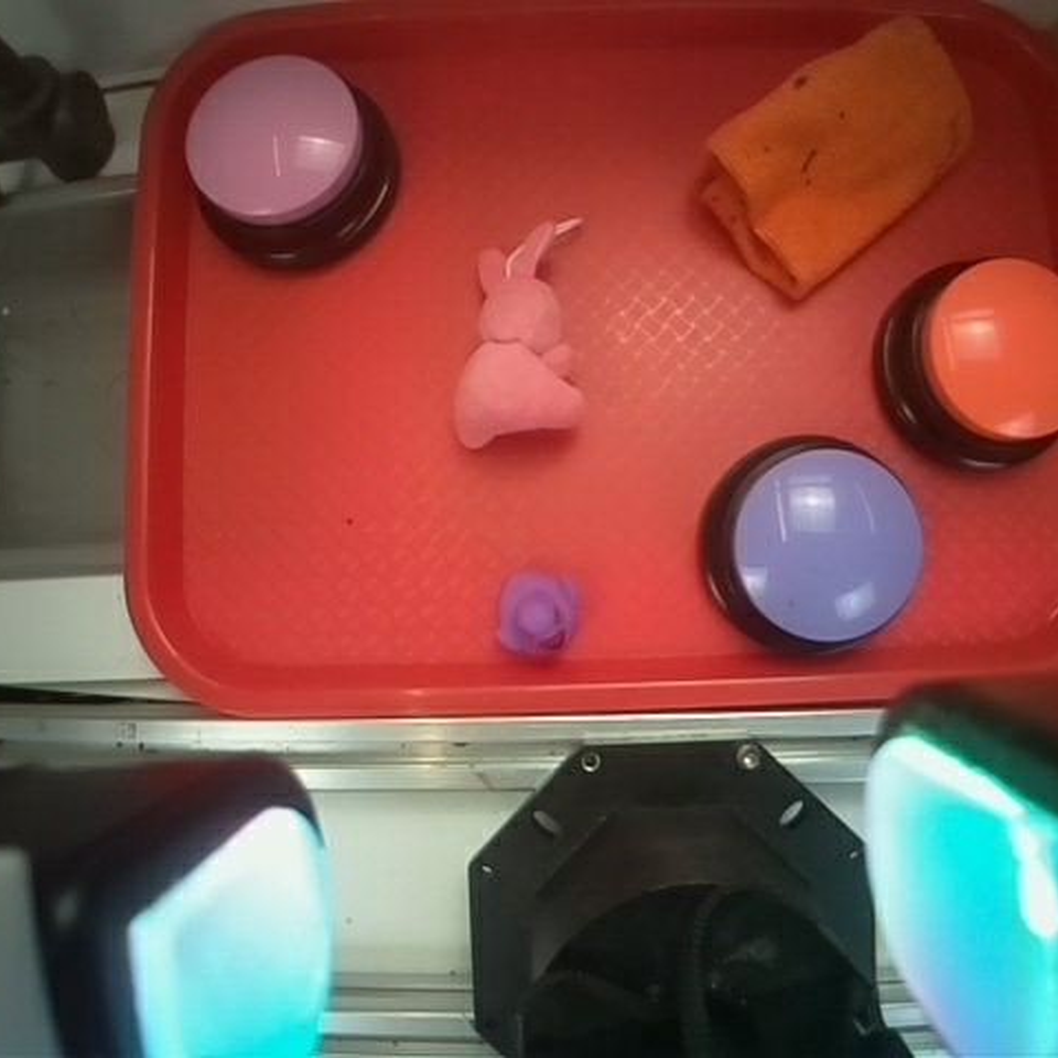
The distance of the lavender-blue button at column 818, row 543 from the small pink plush animal at column 521, row 353 is about 12.5 centimeters.
The estimated width of the small purple duck is 3.1 centimeters.
Measured point to point, the orange button at column 999, row 353 and the pink button at column 281, row 150 are 28.0 centimeters apart.
By my estimate, the pink button at column 281, row 150 is 26.6 centimeters from the camera.
Seen from the camera, the orange button at column 999, row 353 lies at a depth of 26.3 centimeters.
